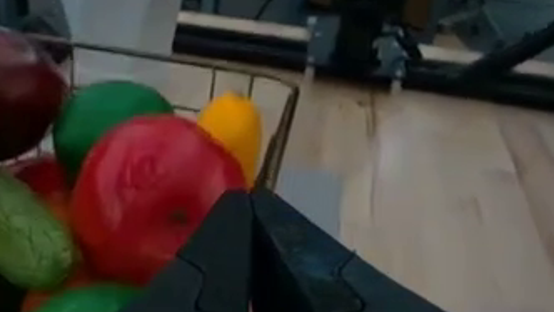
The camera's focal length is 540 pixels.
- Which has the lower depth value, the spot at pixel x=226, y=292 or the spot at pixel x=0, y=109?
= spot at pixel x=226, y=292
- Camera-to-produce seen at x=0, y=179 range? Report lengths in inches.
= 9.7
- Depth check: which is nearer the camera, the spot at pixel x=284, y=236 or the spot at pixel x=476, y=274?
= spot at pixel x=284, y=236
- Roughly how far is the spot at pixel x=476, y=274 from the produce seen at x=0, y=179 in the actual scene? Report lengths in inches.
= 13.5
